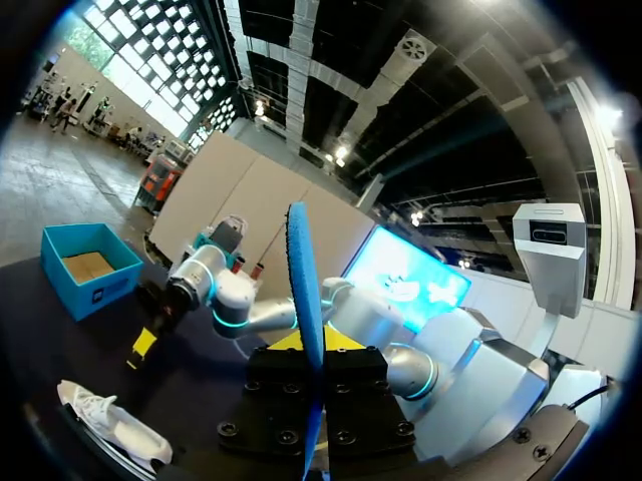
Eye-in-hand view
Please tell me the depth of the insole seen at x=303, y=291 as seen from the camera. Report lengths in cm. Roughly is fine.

8 centimetres

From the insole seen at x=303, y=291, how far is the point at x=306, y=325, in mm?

14 millimetres

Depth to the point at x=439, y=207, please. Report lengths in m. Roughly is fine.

6.26 metres

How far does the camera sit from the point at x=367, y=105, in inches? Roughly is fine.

162 inches

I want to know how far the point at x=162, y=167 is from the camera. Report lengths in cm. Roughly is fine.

313 centimetres

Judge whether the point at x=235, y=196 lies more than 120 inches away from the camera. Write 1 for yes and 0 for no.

0

